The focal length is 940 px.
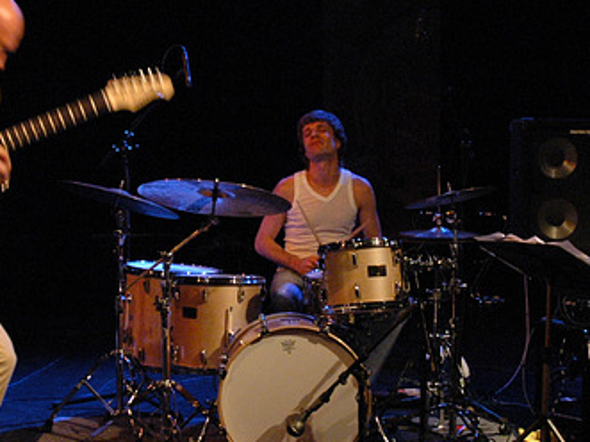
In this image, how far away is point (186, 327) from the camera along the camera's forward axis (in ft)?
14.6

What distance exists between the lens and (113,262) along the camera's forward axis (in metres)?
8.26

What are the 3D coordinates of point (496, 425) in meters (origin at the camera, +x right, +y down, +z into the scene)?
(1.10, 1.11, 5.05)

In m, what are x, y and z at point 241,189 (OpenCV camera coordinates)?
(-0.25, -0.15, 4.41)

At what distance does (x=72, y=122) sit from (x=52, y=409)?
251 centimetres

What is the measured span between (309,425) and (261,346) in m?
0.41

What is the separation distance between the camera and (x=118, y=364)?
16.8 feet

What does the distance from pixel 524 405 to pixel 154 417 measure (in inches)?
86.4

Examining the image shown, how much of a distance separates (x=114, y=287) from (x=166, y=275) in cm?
385

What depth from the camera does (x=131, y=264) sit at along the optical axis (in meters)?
4.84

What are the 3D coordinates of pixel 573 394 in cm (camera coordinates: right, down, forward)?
(174, 109, 578)

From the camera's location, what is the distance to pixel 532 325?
25.3ft

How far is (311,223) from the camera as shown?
5.41 meters

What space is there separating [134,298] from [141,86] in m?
1.51

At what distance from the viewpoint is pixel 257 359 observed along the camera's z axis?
406cm

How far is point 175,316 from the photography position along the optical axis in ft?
14.7

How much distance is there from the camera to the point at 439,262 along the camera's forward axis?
15.5 ft

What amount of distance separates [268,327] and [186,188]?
0.80m
